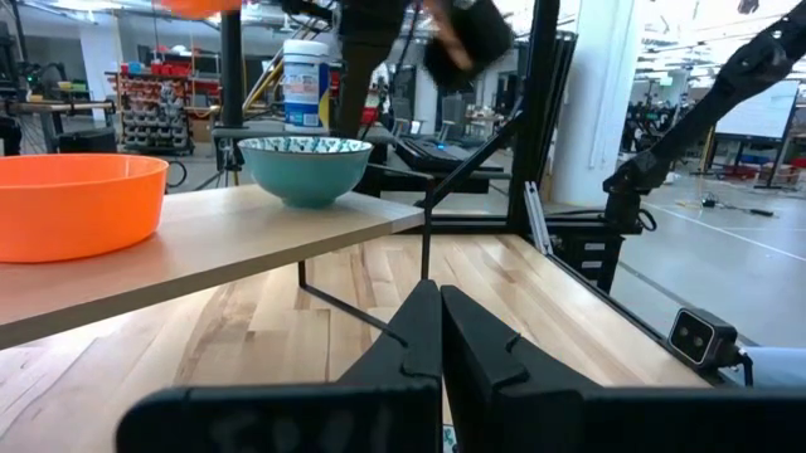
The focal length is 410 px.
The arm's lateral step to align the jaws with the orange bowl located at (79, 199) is 20.3 cm left.
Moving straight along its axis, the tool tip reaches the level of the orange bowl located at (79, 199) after 13.3 cm.
